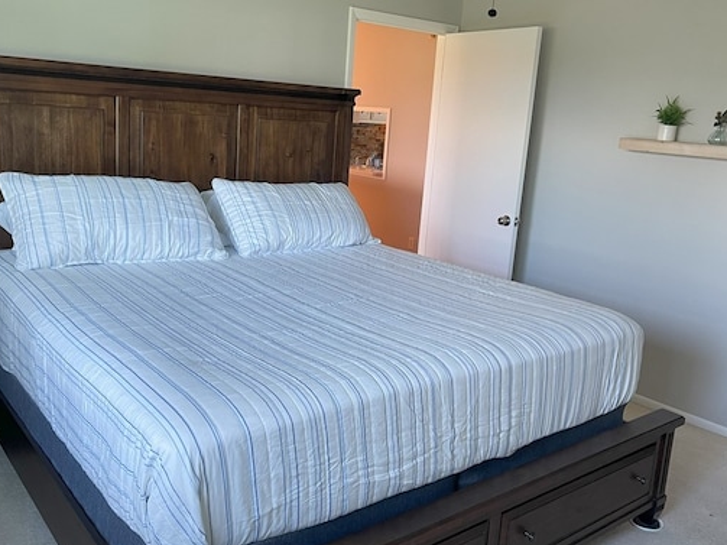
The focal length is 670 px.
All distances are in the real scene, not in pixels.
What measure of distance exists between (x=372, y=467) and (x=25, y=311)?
4.06ft

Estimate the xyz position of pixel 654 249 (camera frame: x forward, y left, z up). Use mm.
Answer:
(3635, -1553, 125)

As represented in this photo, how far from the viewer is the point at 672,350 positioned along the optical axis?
3.63 metres

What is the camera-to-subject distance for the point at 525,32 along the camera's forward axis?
151 inches

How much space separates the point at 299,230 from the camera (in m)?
3.21

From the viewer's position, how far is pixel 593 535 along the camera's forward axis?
2.31 meters

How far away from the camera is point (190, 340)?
1.92 metres

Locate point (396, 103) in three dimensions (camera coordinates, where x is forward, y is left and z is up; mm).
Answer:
(5680, -281, 1433)

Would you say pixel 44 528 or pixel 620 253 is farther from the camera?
pixel 620 253

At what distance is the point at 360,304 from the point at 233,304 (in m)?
0.45

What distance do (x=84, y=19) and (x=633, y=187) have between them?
9.49ft

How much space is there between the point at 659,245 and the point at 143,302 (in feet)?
8.85

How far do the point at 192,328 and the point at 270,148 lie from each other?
1.84 m

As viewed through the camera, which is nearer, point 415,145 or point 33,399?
point 33,399

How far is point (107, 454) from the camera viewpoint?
1581mm

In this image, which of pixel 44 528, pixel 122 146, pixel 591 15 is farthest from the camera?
pixel 591 15

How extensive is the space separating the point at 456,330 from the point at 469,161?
2303mm

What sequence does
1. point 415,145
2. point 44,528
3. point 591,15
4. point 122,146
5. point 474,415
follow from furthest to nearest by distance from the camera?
point 415,145 > point 591,15 > point 122,146 > point 44,528 > point 474,415

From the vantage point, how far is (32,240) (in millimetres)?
2549

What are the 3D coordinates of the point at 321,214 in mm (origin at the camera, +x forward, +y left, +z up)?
(3342, 209, 288)

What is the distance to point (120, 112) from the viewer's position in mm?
3092

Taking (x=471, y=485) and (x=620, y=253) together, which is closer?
(x=471, y=485)

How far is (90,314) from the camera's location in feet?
6.73
